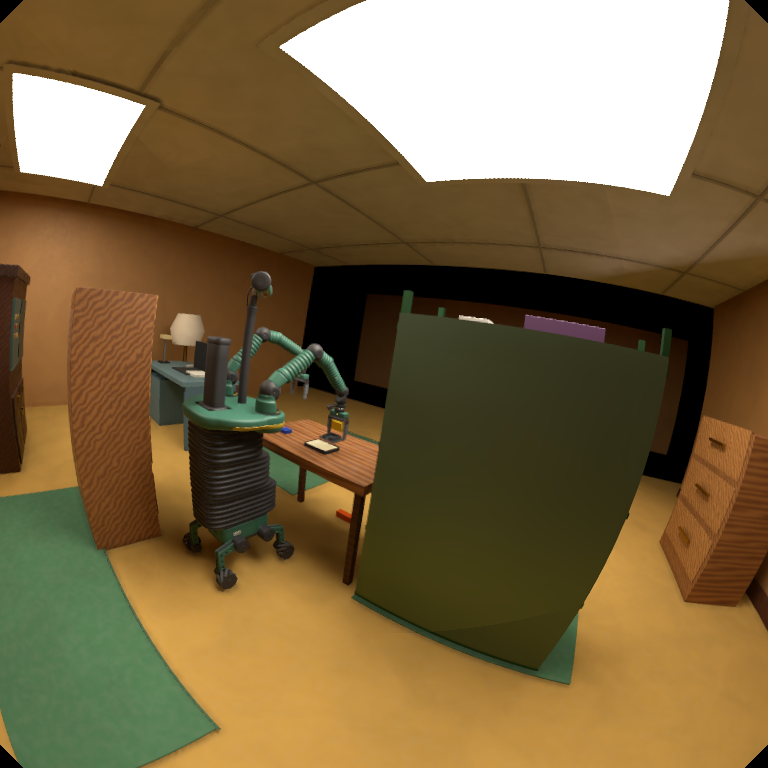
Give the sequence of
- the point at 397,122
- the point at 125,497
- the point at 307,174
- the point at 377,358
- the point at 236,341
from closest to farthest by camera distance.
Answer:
the point at 125,497
the point at 397,122
the point at 307,174
the point at 236,341
the point at 377,358

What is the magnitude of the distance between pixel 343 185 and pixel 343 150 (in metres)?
0.695

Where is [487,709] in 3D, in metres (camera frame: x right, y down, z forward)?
(0.447, 1.405, 0.796)

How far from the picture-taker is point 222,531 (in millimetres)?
1437

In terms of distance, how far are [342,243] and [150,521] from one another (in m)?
4.821

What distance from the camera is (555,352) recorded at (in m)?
1.000

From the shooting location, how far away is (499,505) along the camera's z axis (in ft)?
3.656

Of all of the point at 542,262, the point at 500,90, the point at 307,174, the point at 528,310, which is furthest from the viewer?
the point at 528,310

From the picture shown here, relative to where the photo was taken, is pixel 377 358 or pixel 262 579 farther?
pixel 377 358

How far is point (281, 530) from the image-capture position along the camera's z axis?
5.730ft

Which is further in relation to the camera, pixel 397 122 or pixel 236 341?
pixel 236 341

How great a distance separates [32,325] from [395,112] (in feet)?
16.710

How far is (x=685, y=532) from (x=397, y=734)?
270.8 cm

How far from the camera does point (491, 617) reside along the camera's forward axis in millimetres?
1109

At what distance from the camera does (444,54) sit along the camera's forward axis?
95.3 centimetres

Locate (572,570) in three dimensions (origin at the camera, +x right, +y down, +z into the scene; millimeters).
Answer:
(740, 732, 943)

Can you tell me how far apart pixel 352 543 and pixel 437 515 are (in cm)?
60.0

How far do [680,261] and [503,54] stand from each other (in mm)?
3139

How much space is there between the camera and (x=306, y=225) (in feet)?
13.785

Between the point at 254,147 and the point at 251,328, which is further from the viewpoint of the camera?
the point at 254,147

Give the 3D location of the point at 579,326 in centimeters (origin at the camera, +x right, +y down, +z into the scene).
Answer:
(79.1, -23.3, 110.3)

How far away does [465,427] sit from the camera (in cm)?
118.7

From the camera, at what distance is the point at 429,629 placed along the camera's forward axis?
4.174ft
